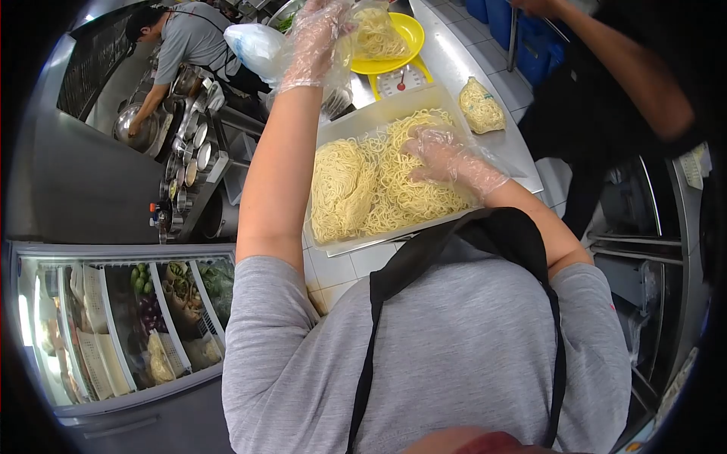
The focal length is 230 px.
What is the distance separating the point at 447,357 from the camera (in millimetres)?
145

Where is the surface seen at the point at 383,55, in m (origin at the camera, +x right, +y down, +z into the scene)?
(0.034, -0.294, 0.309)

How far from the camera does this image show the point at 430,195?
0.384 m

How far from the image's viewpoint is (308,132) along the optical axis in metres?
0.233

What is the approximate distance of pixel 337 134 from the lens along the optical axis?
1.606 ft

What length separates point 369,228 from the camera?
475 millimetres

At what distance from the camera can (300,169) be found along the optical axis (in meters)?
0.233

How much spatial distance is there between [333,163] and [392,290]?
0.307 m

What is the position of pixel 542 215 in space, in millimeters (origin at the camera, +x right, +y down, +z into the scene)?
(230, -19, 233)

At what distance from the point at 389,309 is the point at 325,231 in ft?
0.915

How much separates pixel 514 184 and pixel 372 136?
1.066 feet

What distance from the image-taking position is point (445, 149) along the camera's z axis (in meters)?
0.320

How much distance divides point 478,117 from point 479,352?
0.380 m

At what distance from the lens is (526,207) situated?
243mm

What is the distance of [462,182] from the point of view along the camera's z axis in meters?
0.300

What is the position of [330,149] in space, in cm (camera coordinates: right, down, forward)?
(-6.4, -15.7, 43.0)

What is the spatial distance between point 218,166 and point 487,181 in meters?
0.896

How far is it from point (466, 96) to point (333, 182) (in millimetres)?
309
